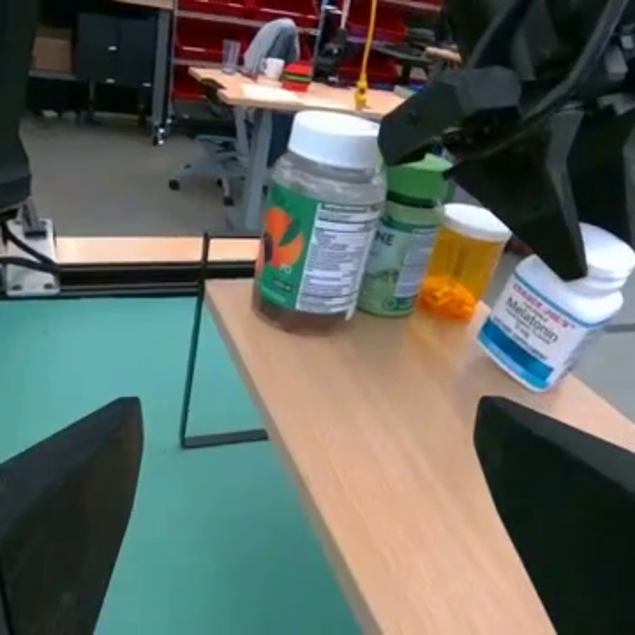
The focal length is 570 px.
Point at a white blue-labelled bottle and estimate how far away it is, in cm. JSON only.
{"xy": [551, 314], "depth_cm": 28.5}
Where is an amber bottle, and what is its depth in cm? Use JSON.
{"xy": [457, 265], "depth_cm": 35.4}
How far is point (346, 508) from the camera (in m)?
0.22
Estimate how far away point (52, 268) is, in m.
0.59
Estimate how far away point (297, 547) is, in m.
0.38
